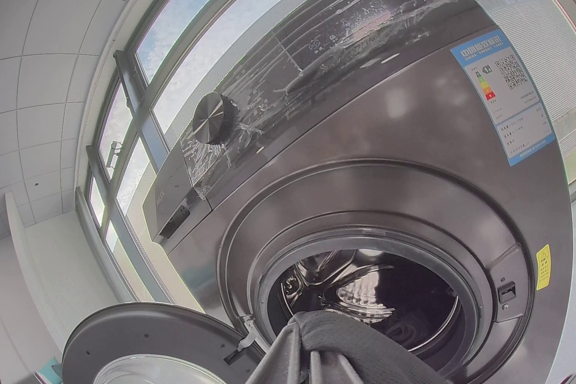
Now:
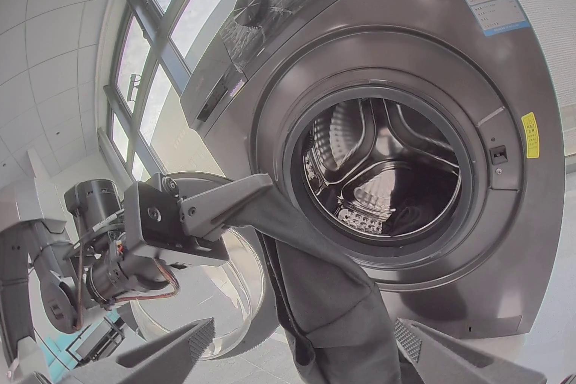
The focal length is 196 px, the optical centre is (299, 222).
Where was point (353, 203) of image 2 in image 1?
[338, 304]
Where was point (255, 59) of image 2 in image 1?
[220, 186]
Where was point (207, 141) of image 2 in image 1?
[172, 257]
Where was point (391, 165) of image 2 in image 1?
[376, 268]
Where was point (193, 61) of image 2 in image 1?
[173, 139]
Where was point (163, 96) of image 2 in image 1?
[142, 166]
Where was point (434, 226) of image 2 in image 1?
[431, 345]
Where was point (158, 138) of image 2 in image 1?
[134, 208]
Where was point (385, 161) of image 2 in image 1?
[370, 264]
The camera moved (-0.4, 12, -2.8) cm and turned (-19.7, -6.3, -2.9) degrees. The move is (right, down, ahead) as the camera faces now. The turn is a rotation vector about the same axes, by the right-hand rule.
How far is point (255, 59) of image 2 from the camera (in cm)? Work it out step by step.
Same point in image 1: (220, 186)
Lens distortion: too large to triangulate
Depth by eye ≈ 23.8 cm
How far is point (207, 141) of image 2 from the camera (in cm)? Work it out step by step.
Same point in image 1: (172, 257)
Lens distortion: too large to triangulate
Depth by eye ≈ 40.1 cm
